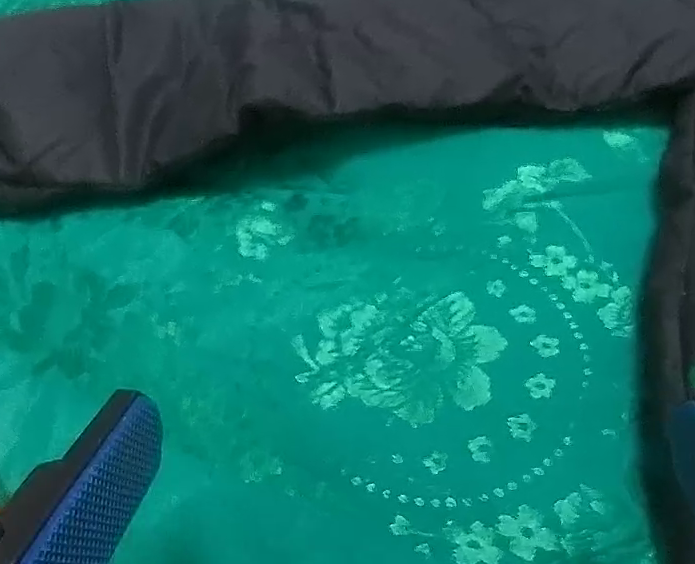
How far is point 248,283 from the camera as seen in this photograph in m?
0.220

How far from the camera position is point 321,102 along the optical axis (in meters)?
0.246

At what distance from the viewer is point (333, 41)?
0.267 meters

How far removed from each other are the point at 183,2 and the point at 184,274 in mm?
170

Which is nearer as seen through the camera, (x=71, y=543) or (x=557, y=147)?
(x=71, y=543)

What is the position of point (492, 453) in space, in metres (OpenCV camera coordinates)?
(0.041, 0.051, 0.173)

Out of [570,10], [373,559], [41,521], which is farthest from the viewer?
[570,10]

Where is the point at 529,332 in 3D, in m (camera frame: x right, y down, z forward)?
(0.060, 0.017, 0.198)

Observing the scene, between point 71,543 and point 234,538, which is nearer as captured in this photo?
point 71,543

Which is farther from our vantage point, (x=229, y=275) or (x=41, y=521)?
(x=229, y=275)

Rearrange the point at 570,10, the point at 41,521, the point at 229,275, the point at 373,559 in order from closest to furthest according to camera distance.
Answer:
the point at 41,521, the point at 373,559, the point at 229,275, the point at 570,10

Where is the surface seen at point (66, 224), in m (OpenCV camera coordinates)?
(-0.121, -0.022, 0.244)

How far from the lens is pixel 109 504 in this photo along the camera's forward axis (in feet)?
0.303

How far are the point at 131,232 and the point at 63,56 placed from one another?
10.4 cm

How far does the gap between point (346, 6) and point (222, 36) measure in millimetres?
68

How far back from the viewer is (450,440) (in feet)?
0.582

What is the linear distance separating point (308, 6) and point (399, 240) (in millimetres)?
150

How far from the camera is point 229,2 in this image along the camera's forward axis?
29.9cm

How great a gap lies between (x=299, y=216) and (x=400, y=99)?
6.6 centimetres

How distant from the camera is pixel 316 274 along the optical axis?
0.222 m

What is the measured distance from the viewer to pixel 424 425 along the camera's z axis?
181 mm

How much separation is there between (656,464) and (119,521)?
148mm

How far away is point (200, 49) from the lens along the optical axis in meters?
0.272
